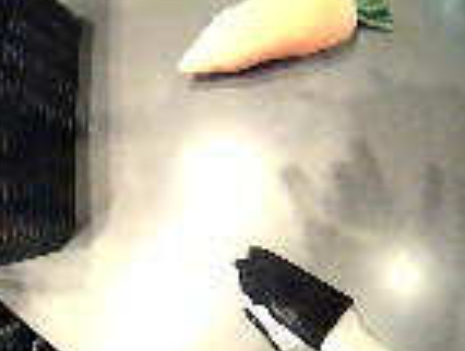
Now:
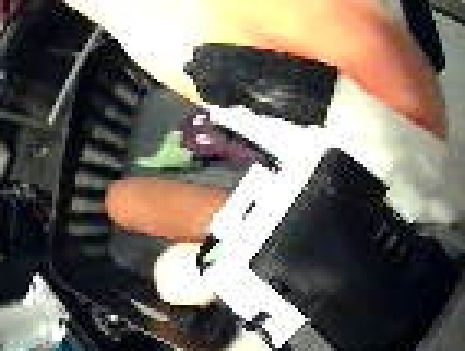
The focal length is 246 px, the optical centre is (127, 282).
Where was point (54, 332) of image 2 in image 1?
out of view
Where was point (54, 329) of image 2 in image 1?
out of view
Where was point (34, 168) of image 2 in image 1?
out of view
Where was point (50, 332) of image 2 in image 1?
out of view
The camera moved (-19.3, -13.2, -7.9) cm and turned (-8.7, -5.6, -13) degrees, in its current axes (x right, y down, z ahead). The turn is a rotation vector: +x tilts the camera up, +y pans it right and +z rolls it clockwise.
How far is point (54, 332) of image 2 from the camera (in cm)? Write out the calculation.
In image 1: out of view, so can't triangulate
Depth by eye ≈ 51.5 cm
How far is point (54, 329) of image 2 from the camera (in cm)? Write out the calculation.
In image 1: out of view, so can't triangulate
Depth by eye ≈ 51.2 cm
